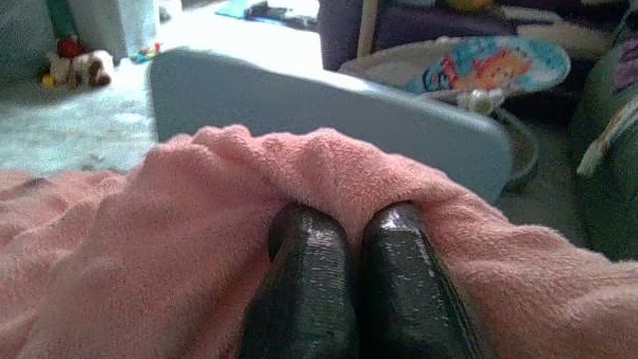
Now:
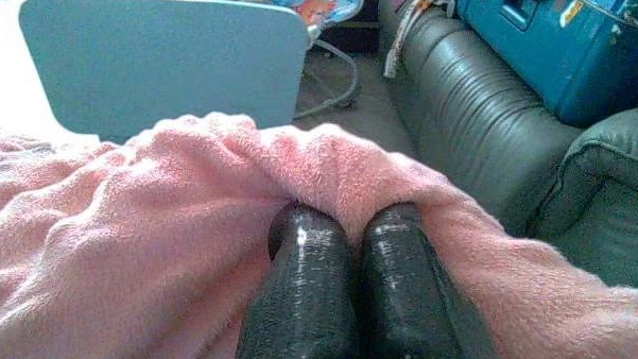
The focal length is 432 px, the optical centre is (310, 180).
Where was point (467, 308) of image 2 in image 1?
on the gripper
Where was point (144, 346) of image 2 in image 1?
moved
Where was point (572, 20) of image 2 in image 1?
out of view
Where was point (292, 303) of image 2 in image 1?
on the gripper
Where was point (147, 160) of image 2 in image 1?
moved
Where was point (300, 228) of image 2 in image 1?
moved
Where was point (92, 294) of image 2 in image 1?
moved
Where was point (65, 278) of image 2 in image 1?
moved
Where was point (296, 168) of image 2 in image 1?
moved
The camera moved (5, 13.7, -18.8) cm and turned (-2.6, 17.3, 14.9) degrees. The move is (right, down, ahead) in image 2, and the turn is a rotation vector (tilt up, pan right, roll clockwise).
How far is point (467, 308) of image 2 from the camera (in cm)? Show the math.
Same point in image 1: it moves with the camera, so can't triangulate
Depth by eye ≈ 6.7 cm
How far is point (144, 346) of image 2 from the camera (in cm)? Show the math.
Same point in image 1: it moved, so can't triangulate
Depth by eye ≈ 8.4 cm
